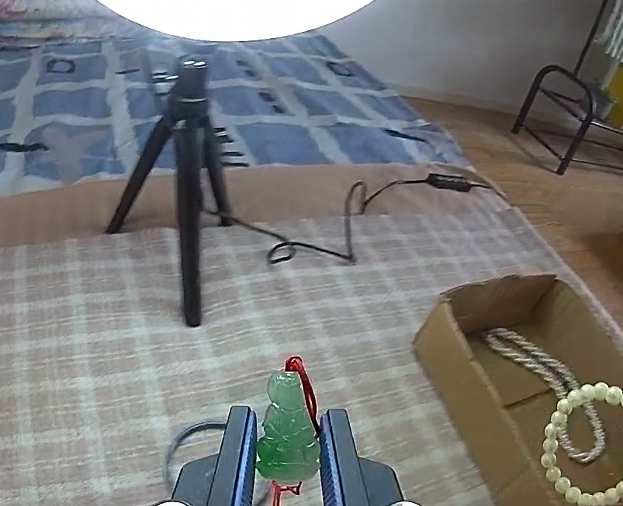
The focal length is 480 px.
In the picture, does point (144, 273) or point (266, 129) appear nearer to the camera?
point (144, 273)

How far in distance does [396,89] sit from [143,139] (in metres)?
1.490

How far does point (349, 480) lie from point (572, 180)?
6.569 feet

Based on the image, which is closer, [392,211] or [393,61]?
[392,211]

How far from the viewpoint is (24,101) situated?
24.55 inches

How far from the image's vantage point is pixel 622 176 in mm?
2042

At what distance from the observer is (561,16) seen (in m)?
1.846

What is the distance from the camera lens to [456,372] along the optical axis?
33.9 cm

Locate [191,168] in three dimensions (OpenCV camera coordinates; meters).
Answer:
(-0.087, -0.063, 0.341)

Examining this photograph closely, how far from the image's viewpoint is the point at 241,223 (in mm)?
477

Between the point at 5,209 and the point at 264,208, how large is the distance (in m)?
0.274

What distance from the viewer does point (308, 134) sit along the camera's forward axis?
0.702m

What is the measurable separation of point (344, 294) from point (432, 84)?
173.7 centimetres

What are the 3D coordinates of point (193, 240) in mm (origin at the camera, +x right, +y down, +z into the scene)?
(-90, -10, 361)

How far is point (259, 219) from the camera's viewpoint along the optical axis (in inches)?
19.29

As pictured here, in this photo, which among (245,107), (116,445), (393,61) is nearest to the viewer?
(116,445)

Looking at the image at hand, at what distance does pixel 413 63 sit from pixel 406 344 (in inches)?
66.26

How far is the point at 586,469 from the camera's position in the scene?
0.331 m

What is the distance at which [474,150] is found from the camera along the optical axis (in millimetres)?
1668

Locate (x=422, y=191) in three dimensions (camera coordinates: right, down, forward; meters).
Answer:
(0.145, -0.082, 0.615)

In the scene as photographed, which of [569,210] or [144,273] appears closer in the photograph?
[144,273]

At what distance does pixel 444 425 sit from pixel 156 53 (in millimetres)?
850

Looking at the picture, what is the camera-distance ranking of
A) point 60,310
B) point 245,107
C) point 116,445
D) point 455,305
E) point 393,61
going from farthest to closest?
point 393,61, point 245,107, point 455,305, point 60,310, point 116,445
